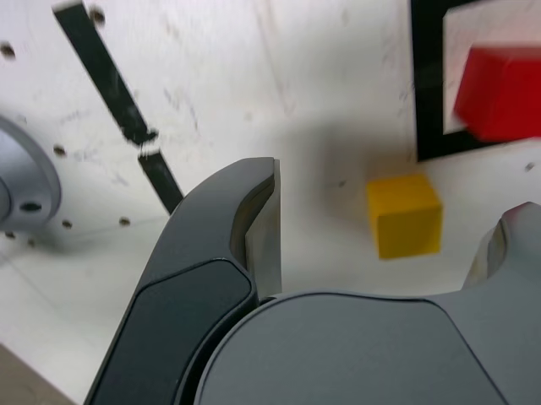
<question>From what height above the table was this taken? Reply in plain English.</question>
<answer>The lens's height over the table is 206mm.</answer>
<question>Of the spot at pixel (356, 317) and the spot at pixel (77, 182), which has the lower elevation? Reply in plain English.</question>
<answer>The one that's lower is the spot at pixel (77, 182).</answer>
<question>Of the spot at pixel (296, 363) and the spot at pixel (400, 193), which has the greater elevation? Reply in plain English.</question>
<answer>Of the spot at pixel (296, 363) and the spot at pixel (400, 193), the spot at pixel (296, 363) is higher.</answer>
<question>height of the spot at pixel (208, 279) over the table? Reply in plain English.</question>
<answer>Relative to the table, the height of the spot at pixel (208, 279) is 157mm.</answer>
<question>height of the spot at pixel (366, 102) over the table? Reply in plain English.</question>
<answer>Measured up from the table, the spot at pixel (366, 102) is at 0mm.</answer>
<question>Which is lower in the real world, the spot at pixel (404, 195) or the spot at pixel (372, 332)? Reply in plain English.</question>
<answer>Of the spot at pixel (404, 195) and the spot at pixel (372, 332), the spot at pixel (404, 195) is lower.</answer>
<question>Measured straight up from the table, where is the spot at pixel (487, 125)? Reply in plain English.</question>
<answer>Relative to the table, the height of the spot at pixel (487, 125) is 38mm.</answer>
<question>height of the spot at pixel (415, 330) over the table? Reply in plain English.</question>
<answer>Measured up from the table, the spot at pixel (415, 330) is at 171mm.</answer>
